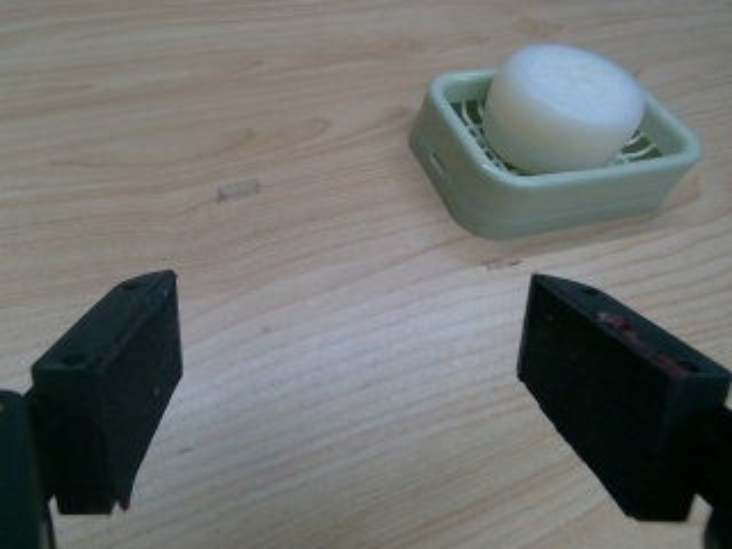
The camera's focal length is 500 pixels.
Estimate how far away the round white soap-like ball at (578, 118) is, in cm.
21.6
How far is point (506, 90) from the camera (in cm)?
22.3
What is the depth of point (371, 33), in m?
0.329
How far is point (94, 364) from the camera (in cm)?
6.6
